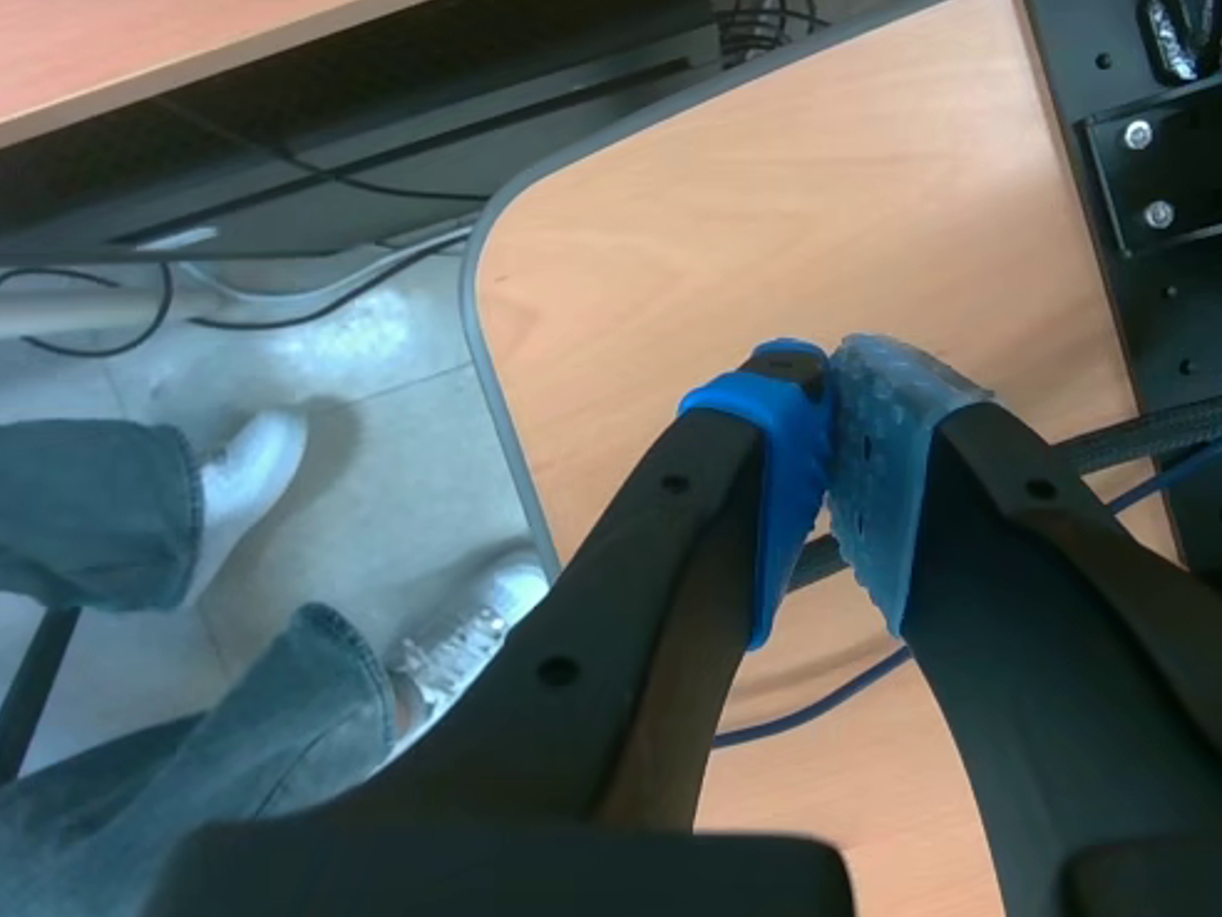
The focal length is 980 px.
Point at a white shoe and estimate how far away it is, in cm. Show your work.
Position in the image: (249, 470)
Opposite edges: (200, 476), (257, 523)
Size in the image = √((257 - 200)² + (523 - 476)²) = 74 px
True size ≈ 7.5 cm
Depth = focal length · true size / size in the image = 980 · 7.5 / 74 = 99.3 cm
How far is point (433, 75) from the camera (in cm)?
52.8
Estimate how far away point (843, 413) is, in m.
0.126
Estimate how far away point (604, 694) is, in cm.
6.6
